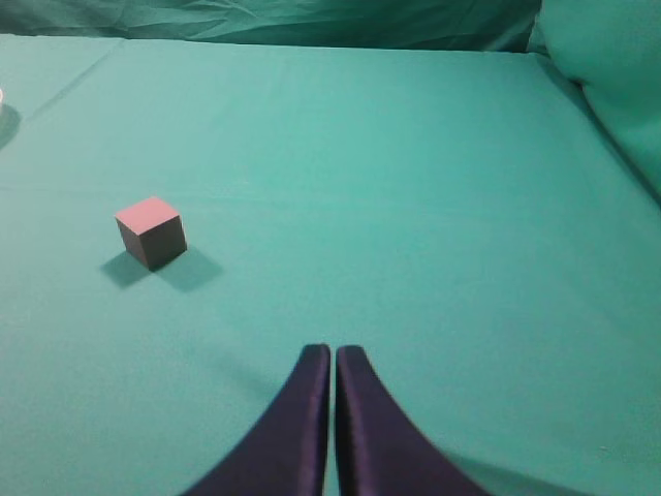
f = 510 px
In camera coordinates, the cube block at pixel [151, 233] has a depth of 32 cm.
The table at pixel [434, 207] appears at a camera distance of 38 cm.
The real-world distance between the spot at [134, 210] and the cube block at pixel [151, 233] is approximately 3 cm.
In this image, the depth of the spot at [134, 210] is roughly 34 cm.
